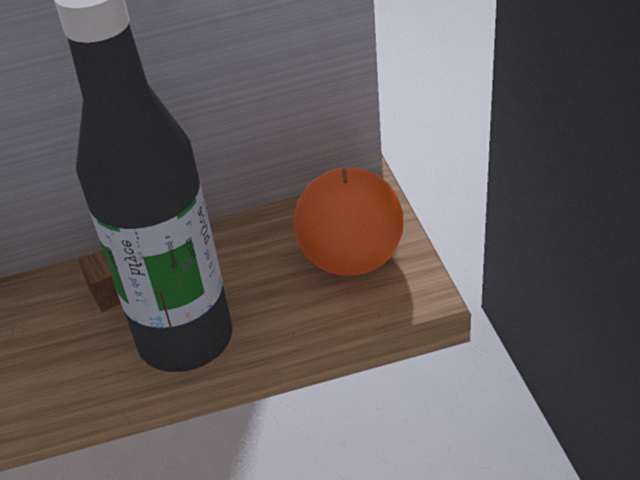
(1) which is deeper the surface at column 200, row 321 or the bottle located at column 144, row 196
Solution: The surface at column 200, row 321, it's more distant.
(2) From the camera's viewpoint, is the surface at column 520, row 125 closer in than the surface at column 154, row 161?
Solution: no
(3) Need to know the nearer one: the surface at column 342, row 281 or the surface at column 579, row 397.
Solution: The surface at column 342, row 281 is nearer.
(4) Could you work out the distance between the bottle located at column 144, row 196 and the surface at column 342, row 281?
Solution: 175 mm or so.
